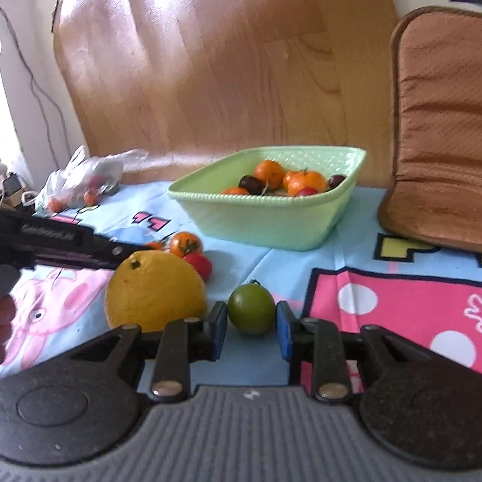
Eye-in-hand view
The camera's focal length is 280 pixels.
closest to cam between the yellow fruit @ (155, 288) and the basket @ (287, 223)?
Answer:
the yellow fruit
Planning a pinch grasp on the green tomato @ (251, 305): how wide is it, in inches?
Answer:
~0.9 inches
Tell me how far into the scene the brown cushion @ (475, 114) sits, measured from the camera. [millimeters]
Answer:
~213 millimeters
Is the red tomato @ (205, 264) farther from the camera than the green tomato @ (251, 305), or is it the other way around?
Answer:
the red tomato
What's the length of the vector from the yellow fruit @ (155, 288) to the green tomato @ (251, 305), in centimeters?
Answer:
~5.1 centimeters
